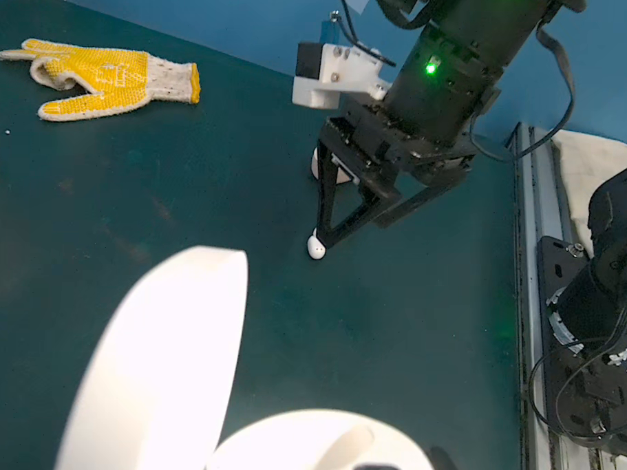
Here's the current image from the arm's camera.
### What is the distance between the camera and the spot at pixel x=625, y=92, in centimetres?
approx. 57.8 centimetres

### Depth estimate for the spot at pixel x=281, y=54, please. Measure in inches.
approx. 26.0 inches

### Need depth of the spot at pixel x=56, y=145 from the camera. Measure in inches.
approx. 17.9 inches

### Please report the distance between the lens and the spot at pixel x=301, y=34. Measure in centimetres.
approx. 63.5 centimetres

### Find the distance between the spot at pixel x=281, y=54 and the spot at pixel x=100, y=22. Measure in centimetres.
approx. 25.4 centimetres

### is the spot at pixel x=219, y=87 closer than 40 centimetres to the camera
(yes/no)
no

